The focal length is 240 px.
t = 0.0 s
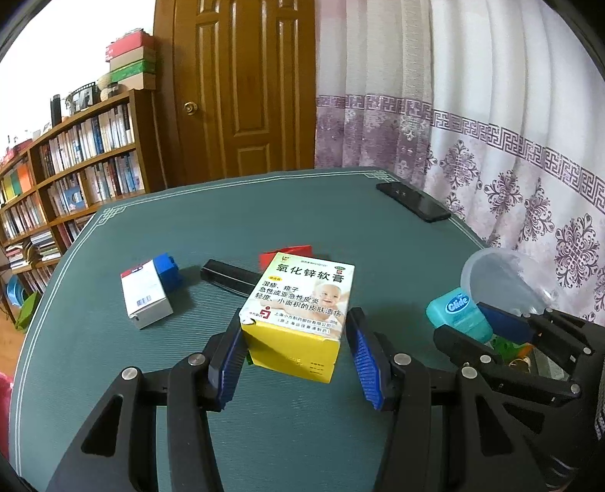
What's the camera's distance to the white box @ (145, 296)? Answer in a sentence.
Along the camera's viewing axis, the white box @ (145, 296) is 7.9 in out.
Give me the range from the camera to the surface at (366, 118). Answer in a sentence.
The distance between the lens and the surface at (366, 118) is 23.1 in.
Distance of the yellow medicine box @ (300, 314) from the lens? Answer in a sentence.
The yellow medicine box @ (300, 314) appears at a camera distance of 3.8 in.
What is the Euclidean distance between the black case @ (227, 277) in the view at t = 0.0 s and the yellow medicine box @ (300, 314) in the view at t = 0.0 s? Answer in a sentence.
The vector from the black case @ (227, 277) in the view at t = 0.0 s to the yellow medicine box @ (300, 314) in the view at t = 0.0 s has a length of 6.1 in.
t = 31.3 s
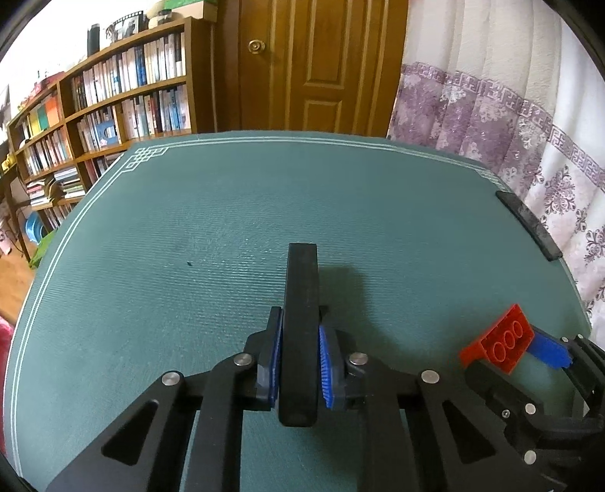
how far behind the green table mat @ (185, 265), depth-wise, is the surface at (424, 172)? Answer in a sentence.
The surface at (424, 172) is farther from the camera than the green table mat @ (185, 265) by 6.0 in.
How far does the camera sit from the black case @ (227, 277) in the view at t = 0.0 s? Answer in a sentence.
The distance between the lens and the black case @ (227, 277) in the view at t = 0.0 s is 9.1 in.
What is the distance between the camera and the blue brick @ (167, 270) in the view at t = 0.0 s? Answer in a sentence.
The distance between the lens and the blue brick @ (167, 270) in the view at t = 0.0 s is 8.9 in.
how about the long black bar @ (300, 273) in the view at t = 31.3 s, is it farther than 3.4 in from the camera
yes
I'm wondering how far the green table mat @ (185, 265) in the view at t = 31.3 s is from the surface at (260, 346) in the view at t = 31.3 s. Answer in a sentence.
A string stretched from the surface at (260, 346) in the view at t = 31.3 s to the green table mat @ (185, 265) in the view at t = 31.3 s would measure 4.4 in.
